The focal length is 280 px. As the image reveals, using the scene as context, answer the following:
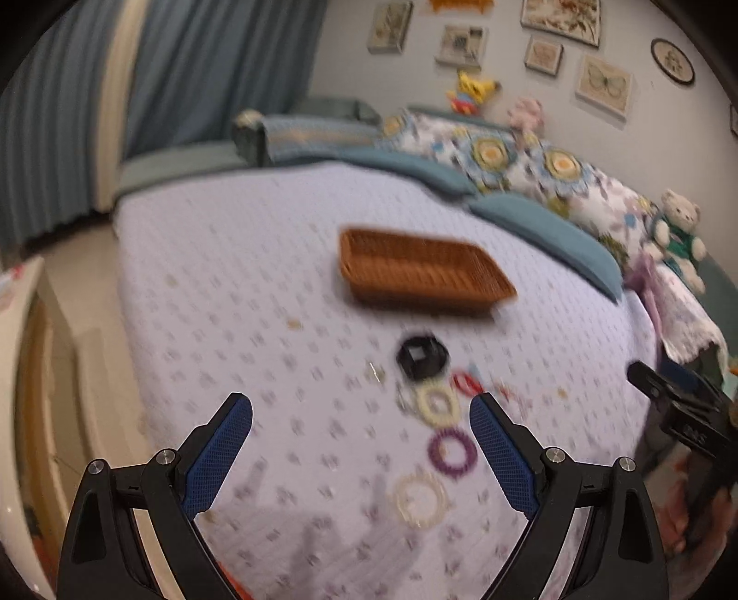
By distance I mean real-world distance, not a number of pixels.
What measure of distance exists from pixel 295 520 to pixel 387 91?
213.5 cm

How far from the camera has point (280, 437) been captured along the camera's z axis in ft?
0.763

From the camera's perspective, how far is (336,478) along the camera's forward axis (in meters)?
0.212

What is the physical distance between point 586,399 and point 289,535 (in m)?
0.434

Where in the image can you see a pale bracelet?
[421,499]

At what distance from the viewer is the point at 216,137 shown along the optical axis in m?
1.724

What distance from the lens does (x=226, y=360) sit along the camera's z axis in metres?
0.286

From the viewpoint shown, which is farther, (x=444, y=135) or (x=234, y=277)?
(x=444, y=135)

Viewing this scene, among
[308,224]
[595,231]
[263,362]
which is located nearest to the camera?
[263,362]

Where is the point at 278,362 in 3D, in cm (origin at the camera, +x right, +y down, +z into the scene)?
(-9.3, 5.1, 30.0)

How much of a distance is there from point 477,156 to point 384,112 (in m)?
0.949

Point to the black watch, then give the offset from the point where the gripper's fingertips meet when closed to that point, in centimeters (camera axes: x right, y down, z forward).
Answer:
(422, 358), offset (6.6, 1.3, 17.7)

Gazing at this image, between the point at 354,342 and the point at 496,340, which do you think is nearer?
the point at 354,342

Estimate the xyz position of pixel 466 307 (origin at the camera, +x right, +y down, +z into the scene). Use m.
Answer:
(0.164, -0.013, 0.432)

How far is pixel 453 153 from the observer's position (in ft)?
3.483

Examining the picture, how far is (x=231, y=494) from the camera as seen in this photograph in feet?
0.591

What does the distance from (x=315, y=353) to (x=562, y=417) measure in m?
0.336

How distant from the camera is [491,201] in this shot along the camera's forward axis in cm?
88.0

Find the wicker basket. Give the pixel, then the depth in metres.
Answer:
(422, 270), 0.528 metres

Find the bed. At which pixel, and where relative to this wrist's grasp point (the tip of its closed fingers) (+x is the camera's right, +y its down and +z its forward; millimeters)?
[222, 286], offset (-209, -77, 253)

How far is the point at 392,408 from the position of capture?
284 mm
